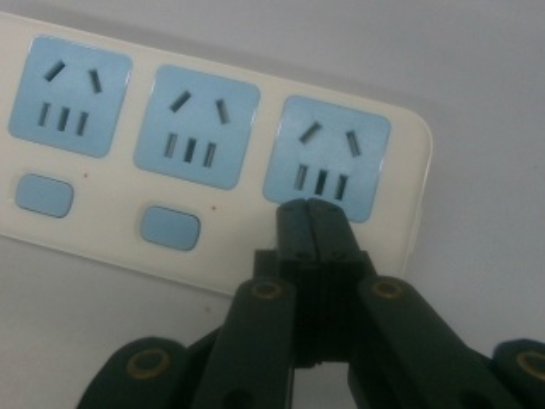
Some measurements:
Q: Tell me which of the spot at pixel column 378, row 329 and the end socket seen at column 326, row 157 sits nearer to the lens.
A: the spot at pixel column 378, row 329
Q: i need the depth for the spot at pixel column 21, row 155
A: 117 mm
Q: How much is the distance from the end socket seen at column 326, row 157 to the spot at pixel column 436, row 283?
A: 71 mm
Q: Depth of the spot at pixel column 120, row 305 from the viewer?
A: 144 mm
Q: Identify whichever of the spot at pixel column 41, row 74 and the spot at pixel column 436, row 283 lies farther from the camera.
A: the spot at pixel column 436, row 283
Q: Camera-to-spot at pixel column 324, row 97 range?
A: 115 mm
